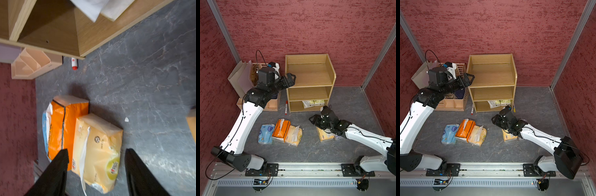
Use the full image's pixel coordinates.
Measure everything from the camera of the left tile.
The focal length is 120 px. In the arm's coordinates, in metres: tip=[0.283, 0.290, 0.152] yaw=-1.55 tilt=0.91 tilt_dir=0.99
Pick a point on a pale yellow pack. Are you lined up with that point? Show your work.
Pale yellow pack: at (98, 149)
Going straight down, the gripper lands at: (159, 123)
Offset right in the image ≈ -0.090 m
Offset up in the image ≈ -0.057 m
Image right, in the arm's axes = (cos(yaw), sin(yaw)) = (cos(-1.55), sin(-1.55)) = (0.021, -1.000)
Image up, in the arm's axes = (-sin(yaw), cos(yaw)) = (1.000, 0.021)
Move = offset right * image right + offset up * image up = -0.090 * (0.021, -1.000) + (-0.057) * (1.000, 0.021) = (-0.059, 0.089) m
Goal = tip + move = (0.283, 0.290) + (-0.059, 0.089) = (0.224, 0.379) m
Length of the move = sqrt((-0.059)^2 + 0.089^2) = 0.107 m
Lined up (within 0.02 m)? 0.107 >= 0.02, so no
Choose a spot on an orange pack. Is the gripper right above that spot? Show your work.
Orange pack: at (67, 124)
Going straight down, the gripper lands at: (159, 123)
Offset right in the image ≈ -0.169 m
Offset up in the image ≈ -0.024 m
Image right, in the arm's axes = (cos(yaw), sin(yaw)) = (cos(-1.55), sin(-1.55)) = (0.021, -1.000)
Image up, in the arm's axes = (-sin(yaw), cos(yaw)) = (1.000, 0.021)
Move = offset right * image right + offset up * image up = -0.169 * (0.021, -1.000) + (-0.024) * (1.000, 0.021) = (-0.028, 0.168) m
Goal = tip + move = (0.283, 0.290) + (-0.028, 0.168) = (0.255, 0.458) m
Length of the move = sqrt((-0.028)^2 + 0.168^2) = 0.170 m
Lined up (within 0.02 m)? 0.170 >= 0.02, so no
